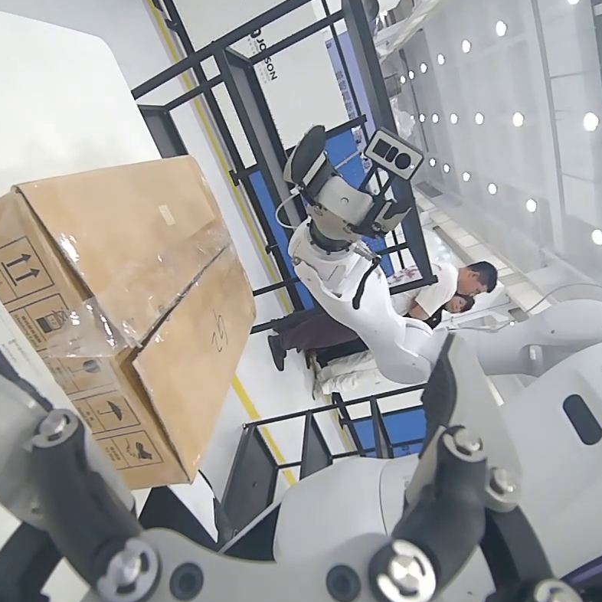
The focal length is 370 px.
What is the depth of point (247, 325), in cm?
49.1
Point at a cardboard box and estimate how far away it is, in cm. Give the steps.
Pixel: (109, 284)
Endpoints: (13, 188), (191, 478)
Apparent size = √((191 - 13)² + (478 - 188)²) = 340 px
Real size ≈ 23.1 cm
Distance = focal length × real size / apparent size = 370 × 23.1 / 340 = 25.1 cm
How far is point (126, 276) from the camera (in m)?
0.27
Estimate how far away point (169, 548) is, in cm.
5.8
